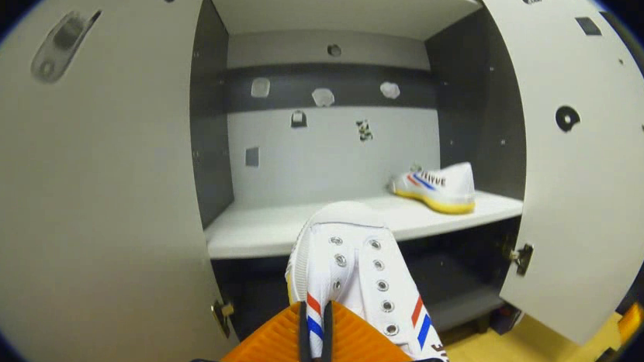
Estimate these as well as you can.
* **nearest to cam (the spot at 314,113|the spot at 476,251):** The spot at 476,251.
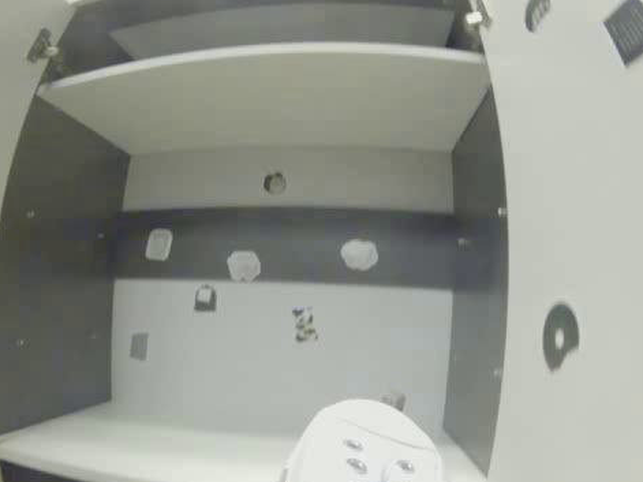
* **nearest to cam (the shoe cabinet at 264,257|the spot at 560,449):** The spot at 560,449.
